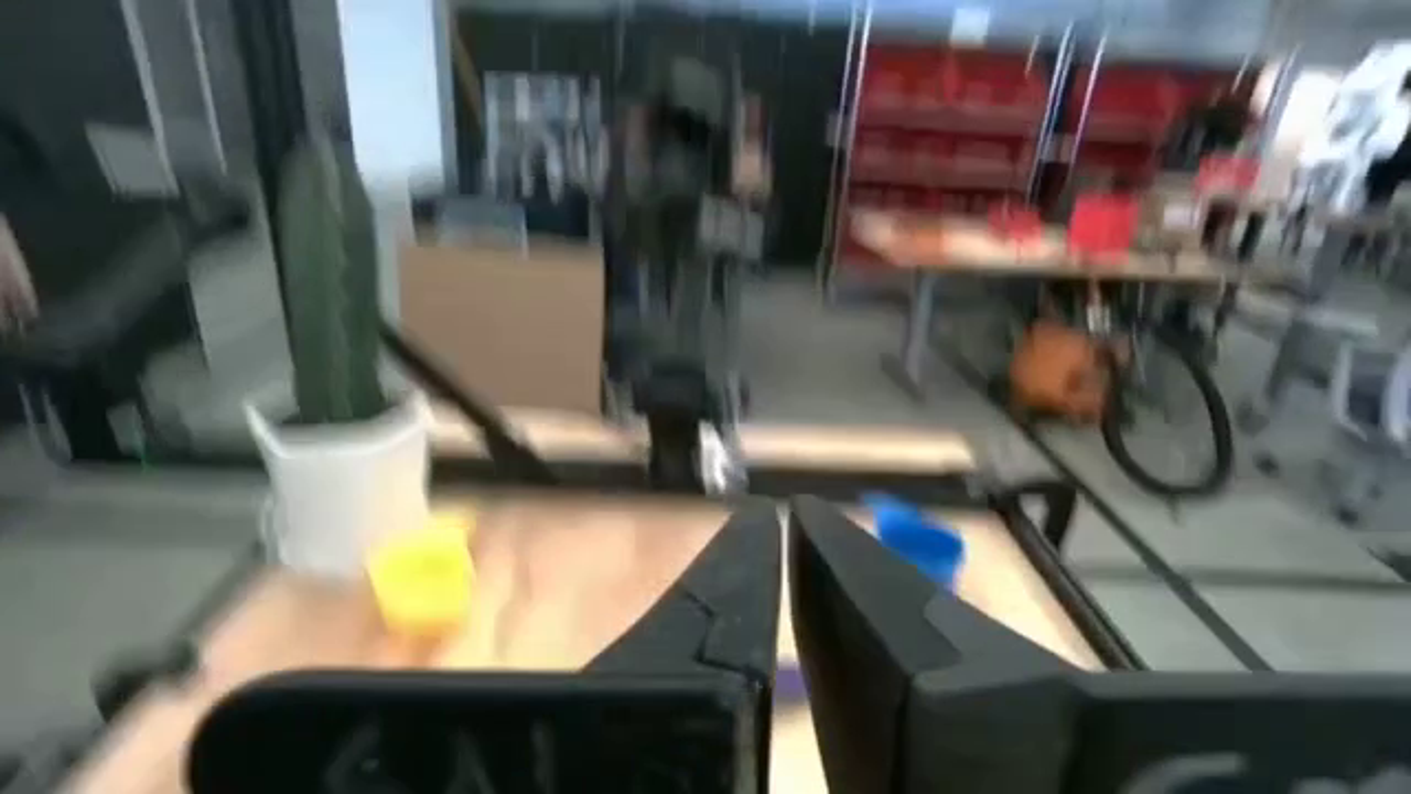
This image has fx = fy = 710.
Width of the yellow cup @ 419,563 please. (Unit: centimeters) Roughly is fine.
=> 8
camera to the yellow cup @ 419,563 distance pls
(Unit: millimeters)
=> 583
